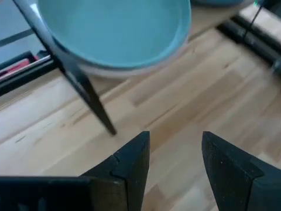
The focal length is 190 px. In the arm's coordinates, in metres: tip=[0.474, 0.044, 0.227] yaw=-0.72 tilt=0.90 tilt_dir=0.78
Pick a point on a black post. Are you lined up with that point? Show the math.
Black post: at (84, 88)
Spot straight below the gripper: (154, 194)
Gap right in the image ≈ -0.086 m
Gap up in the image ≈ 0.080 m
Image right, in the arm's axes = (cos(yaw), sin(yaw)) = (cos(-0.72), sin(-0.72)) = (0.752, -0.659)
Image up, in the arm's axes = (-sin(yaw), cos(yaw)) = (0.659, 0.752)
Move = gap right * image right + gap up * image up = -0.086 * (0.752, -0.659) + 0.080 * (0.659, 0.752) = (-0.012, 0.117) m
New position = tip + move = (0.474, 0.044) + (-0.012, 0.117) = (0.462, 0.161) m
Length of the move = sqrt((-0.012)^2 + 0.117^2) = 0.118 m
Lined up (within 0.02 m)? 0.118 >= 0.02, so no
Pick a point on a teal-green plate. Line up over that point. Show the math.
Teal-green plate: at (113, 29)
Spot straight below the gripper: (154, 194)
Gap right in the image ≈ -0.069 m
Gap up in the image ≈ 0.180 m
Image right, in the arm's axes = (cos(yaw), sin(yaw)) = (cos(-0.72), sin(-0.72)) = (0.752, -0.659)
Image up, in the arm's axes = (-sin(yaw), cos(yaw)) = (0.659, 0.752)
Move = gap right * image right + gap up * image up = -0.069 * (0.752, -0.659) + 0.180 * (0.659, 0.752) = (0.067, 0.181) m
New position = tip + move = (0.474, 0.044) + (0.067, 0.181) = (0.541, 0.225) m
Length of the move = sqrt(0.067^2 + 0.181^2) = 0.193 m
Lined up before moving (within 0.02 m)? 0.193 >= 0.02, so no
